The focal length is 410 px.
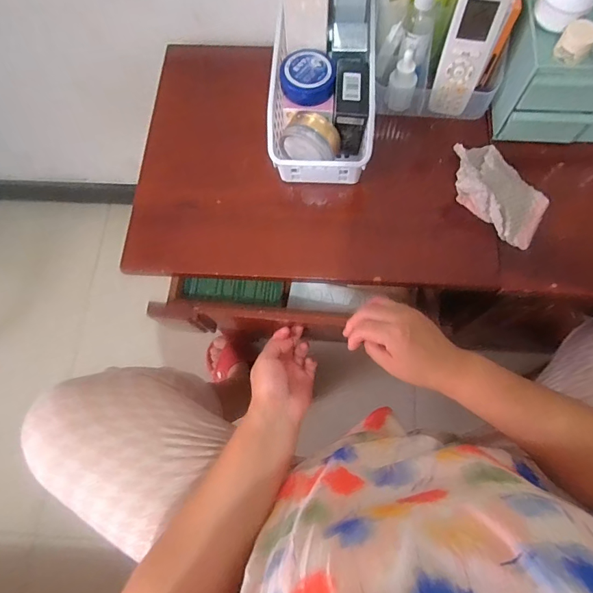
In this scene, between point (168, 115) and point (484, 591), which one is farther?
point (168, 115)

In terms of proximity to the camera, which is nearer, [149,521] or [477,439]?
[149,521]

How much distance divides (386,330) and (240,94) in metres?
0.383

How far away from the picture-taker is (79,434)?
0.456 meters

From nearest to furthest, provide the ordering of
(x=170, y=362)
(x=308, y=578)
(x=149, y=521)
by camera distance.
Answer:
(x=308, y=578) < (x=149, y=521) < (x=170, y=362)

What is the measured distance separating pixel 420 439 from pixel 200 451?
0.255 m

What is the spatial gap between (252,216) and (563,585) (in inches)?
18.17

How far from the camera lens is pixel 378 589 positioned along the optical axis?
0.829 feet

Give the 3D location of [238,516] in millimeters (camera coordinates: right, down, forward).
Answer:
(-55, 211, 391)

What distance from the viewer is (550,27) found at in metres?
0.438

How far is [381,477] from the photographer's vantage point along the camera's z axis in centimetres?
39.9

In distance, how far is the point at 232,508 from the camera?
1.290 ft

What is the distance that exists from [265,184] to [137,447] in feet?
1.156

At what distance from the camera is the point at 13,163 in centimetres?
96.3

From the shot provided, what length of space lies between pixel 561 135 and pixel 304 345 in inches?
16.66

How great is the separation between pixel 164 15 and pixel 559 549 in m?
0.863

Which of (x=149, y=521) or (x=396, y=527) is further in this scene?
(x=149, y=521)

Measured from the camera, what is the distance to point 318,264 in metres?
0.511

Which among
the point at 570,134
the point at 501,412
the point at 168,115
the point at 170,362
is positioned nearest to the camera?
the point at 501,412

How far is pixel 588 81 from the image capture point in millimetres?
441

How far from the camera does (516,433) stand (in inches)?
15.47

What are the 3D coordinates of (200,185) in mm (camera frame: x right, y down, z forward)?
(-126, -147, 549)

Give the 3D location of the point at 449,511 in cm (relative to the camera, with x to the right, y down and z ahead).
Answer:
(11.3, 15.9, 29.6)
